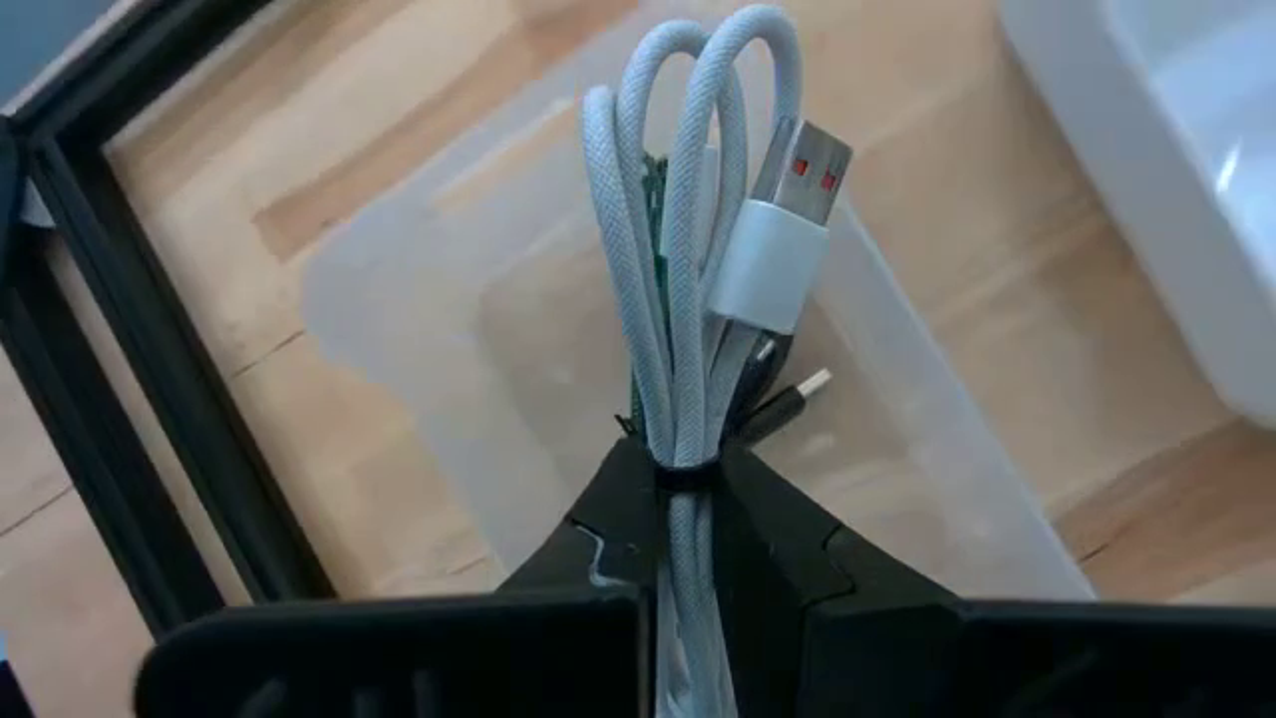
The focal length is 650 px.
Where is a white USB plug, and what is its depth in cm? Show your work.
Position in the image: (768, 240)
Endpoints: (749, 323), (818, 127)
Apparent size = √((818 − 749)² + (323 − 127)²) = 208 px
Actual size ≈ 3.2 cm
Distance = focal length × actual size / apparent size = 650 × 3.2 / 208 = 10.0 cm
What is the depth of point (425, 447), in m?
0.266
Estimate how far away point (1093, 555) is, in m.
0.217
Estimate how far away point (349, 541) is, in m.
0.277
